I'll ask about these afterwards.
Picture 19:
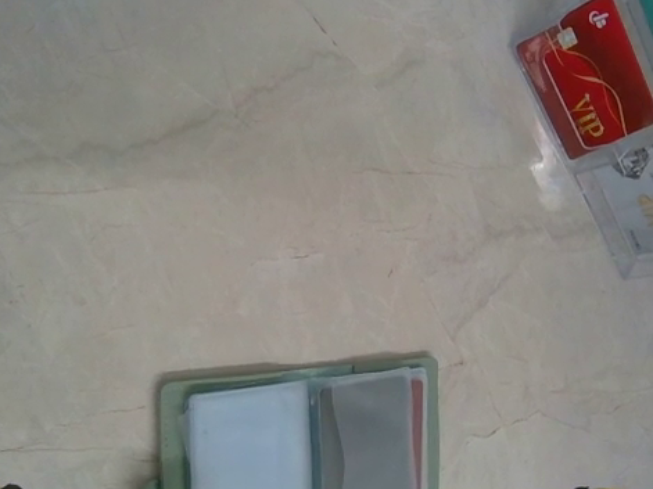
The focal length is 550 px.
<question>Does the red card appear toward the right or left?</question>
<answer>right</answer>
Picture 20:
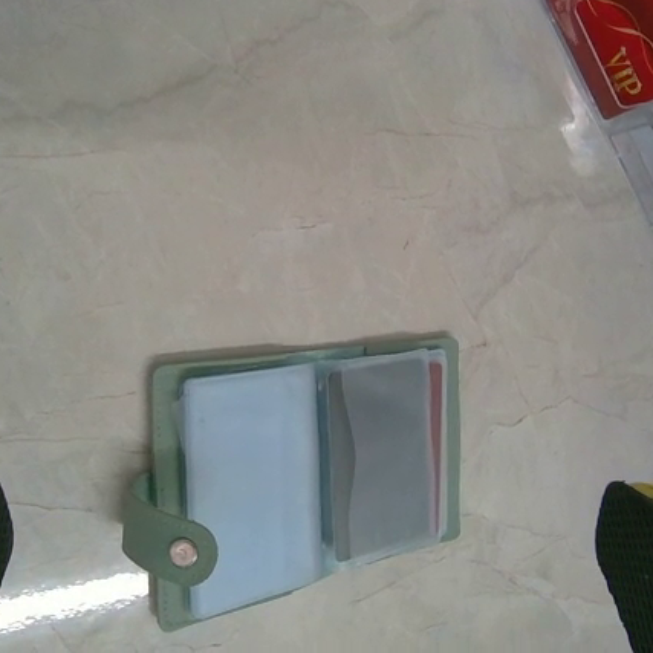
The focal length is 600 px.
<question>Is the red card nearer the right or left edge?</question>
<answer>right</answer>
